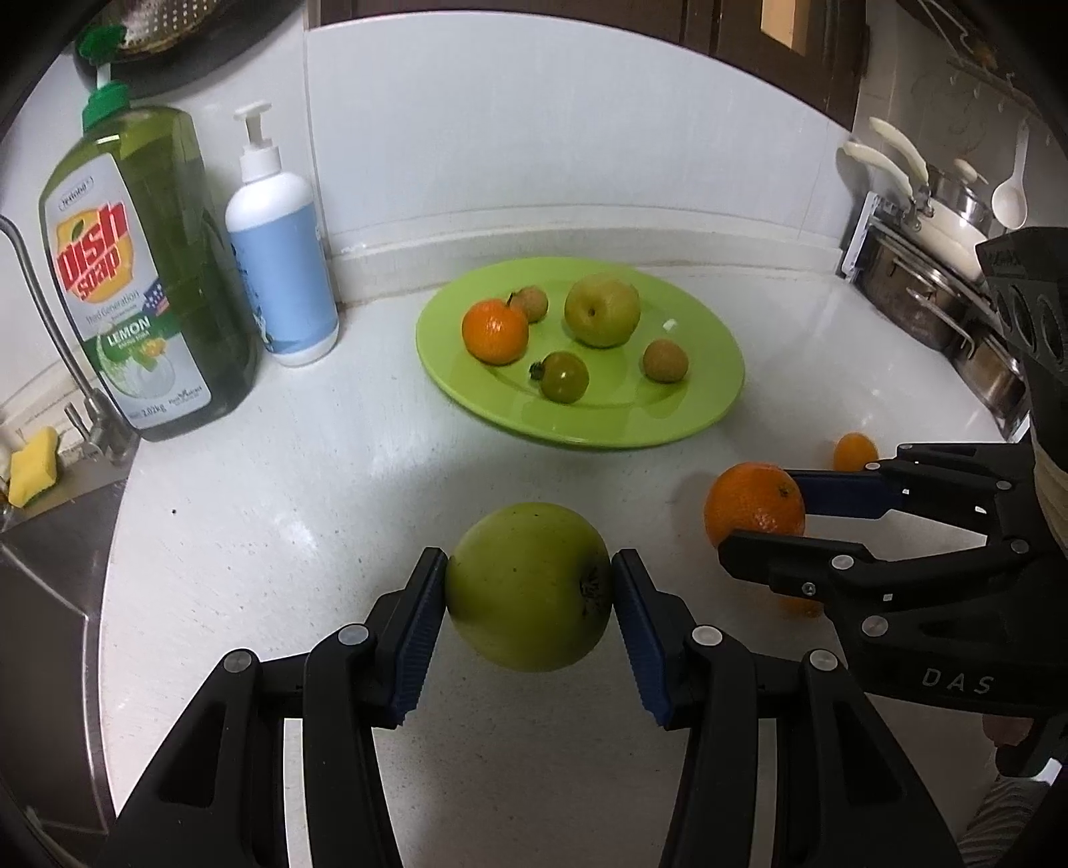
Camera-to-green plate at [707, 394] range in millimetres? -> 227 mm
The green apple at [526, 588] width in millimetres? -> 45 mm
Distance of the worktop at [266, 547] relative to the green plate at [707, 394] in millimetres? -> 255 mm
Which has the larger depth value, the worktop at [266, 547] or the green apple at [526, 588]? -> The worktop
